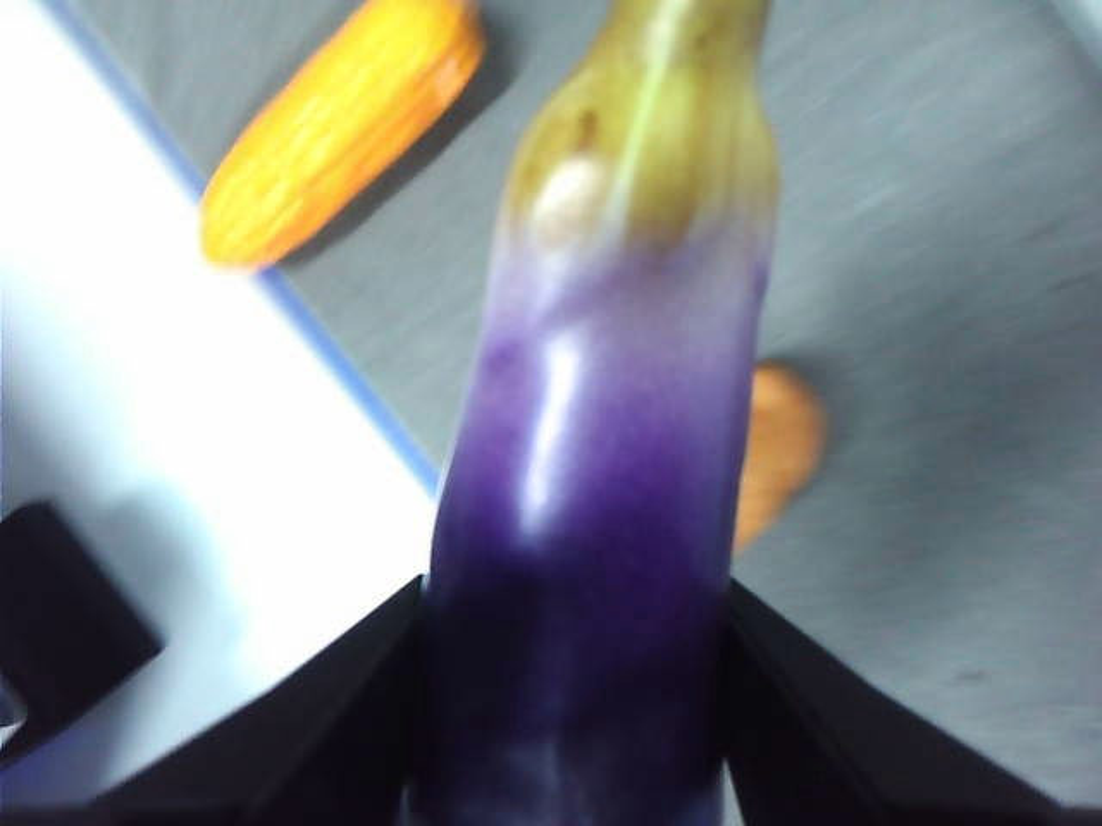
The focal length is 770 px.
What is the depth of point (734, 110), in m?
0.088
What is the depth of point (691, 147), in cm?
8.5
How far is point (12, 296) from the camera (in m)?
0.333
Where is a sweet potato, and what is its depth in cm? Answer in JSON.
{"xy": [779, 448], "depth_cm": 29.8}
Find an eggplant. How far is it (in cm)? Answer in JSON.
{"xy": [586, 448], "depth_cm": 8.3}
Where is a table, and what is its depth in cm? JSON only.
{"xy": [930, 258], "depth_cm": 31.8}
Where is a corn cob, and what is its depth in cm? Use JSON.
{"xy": [336, 129], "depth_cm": 28.9}
